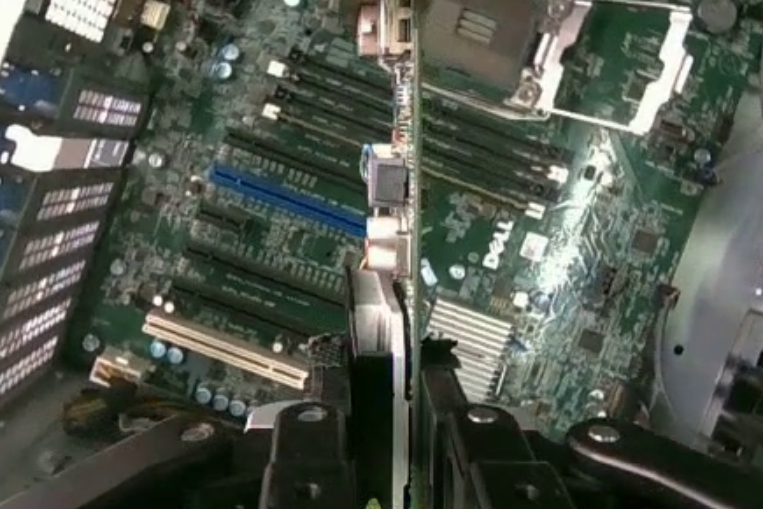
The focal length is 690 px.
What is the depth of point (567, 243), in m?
0.356
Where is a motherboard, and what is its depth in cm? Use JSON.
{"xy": [593, 57], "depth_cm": 35.4}
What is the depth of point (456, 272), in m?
0.355
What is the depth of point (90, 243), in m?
0.338
